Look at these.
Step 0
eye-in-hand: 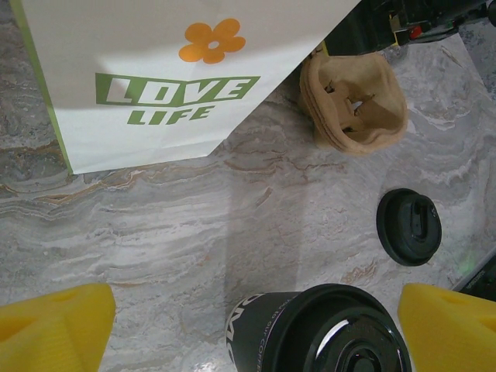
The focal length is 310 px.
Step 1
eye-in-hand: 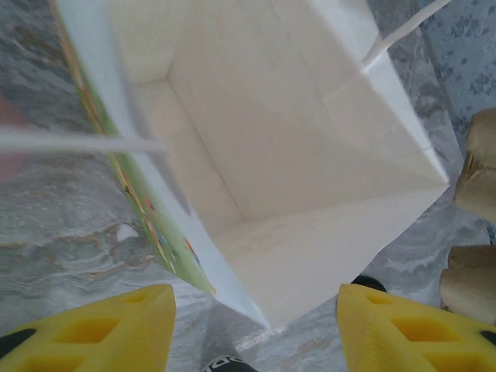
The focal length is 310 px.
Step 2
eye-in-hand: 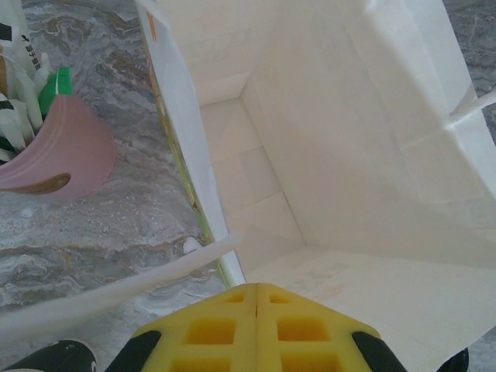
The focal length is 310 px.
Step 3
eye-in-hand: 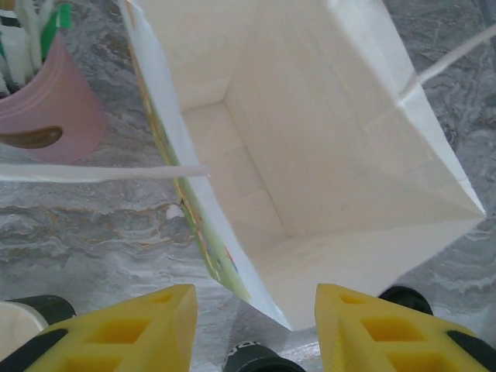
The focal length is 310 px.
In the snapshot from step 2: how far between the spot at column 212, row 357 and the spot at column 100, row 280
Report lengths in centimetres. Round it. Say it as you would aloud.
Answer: Thirty-two centimetres
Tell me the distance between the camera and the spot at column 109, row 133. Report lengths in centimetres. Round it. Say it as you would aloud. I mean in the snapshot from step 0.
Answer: Sixteen centimetres
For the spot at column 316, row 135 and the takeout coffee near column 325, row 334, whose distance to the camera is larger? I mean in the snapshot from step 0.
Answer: The spot at column 316, row 135
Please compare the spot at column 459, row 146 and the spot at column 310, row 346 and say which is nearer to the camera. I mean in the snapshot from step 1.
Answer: The spot at column 310, row 346
